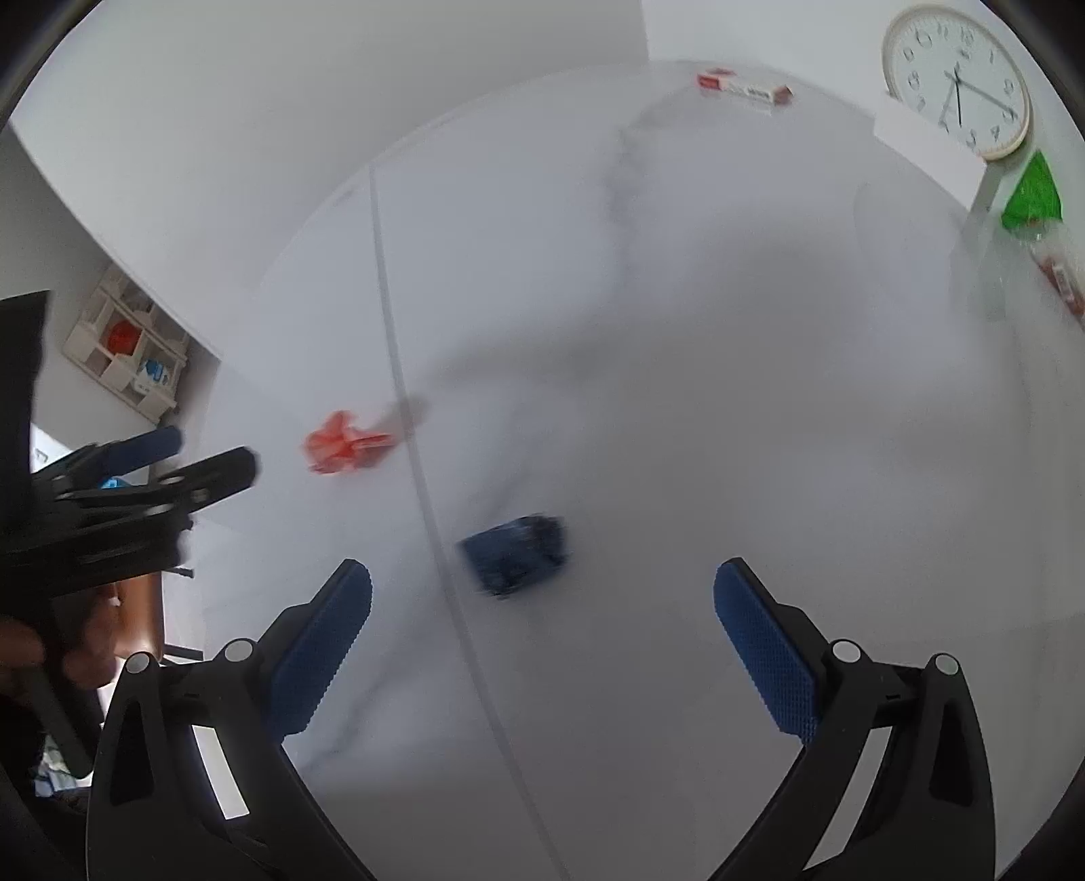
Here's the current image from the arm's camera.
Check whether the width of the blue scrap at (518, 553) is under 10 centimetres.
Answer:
Yes
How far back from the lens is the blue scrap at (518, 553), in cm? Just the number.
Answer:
18.6
